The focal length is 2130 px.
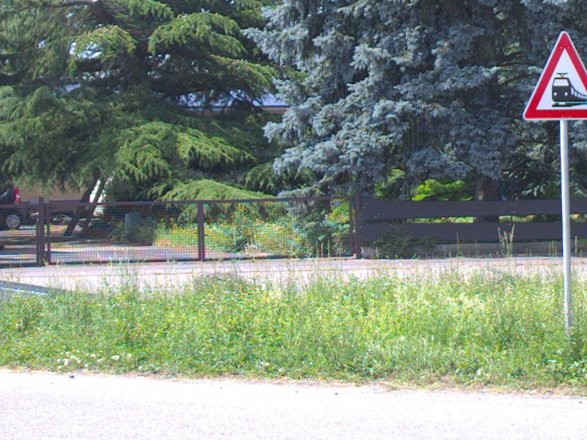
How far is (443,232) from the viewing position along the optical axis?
35560 mm

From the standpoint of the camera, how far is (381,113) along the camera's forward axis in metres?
35.9

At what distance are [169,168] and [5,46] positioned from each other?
6.97 m

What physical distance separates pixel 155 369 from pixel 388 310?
2.14 metres

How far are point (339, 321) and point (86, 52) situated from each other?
37.7 meters

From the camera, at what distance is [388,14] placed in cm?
3660

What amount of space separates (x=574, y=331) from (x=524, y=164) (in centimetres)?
1816

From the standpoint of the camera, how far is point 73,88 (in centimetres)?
5785

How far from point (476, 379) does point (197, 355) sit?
2.75 m

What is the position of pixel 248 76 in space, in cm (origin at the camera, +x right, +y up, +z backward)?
(-123, 390, -5839)

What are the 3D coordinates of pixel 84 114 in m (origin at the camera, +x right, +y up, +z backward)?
(-5.40, 2.70, -55.22)

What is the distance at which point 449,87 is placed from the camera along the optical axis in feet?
116

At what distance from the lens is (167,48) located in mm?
54833

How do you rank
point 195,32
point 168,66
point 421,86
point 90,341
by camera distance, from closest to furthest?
point 90,341, point 421,86, point 195,32, point 168,66

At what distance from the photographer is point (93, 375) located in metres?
18.4

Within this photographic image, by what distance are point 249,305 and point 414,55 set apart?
1653 cm

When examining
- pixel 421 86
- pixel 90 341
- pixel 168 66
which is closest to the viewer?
pixel 90 341

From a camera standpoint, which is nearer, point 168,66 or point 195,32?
point 195,32

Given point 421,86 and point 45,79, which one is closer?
point 421,86

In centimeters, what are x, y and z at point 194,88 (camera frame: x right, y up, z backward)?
(-282, 374, -6105)

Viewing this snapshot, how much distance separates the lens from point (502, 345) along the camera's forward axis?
17.7 m

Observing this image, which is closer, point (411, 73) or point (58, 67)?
point (411, 73)

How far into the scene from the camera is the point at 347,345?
1801cm
